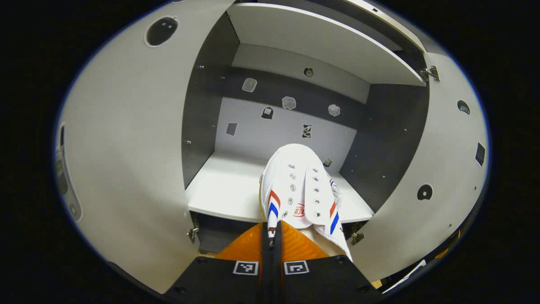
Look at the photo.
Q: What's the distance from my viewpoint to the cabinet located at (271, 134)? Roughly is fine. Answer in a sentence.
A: The depth is 45 centimetres.
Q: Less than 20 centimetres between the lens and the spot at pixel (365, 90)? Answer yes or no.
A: no
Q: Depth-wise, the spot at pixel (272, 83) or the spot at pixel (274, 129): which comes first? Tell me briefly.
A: The spot at pixel (272, 83), it seems.
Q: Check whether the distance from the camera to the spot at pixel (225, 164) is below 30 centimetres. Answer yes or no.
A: no
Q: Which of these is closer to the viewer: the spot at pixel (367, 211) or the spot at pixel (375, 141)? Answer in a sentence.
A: I'd say the spot at pixel (367, 211).
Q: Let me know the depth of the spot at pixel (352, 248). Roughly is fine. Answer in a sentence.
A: The spot at pixel (352, 248) sits about 32 centimetres away.
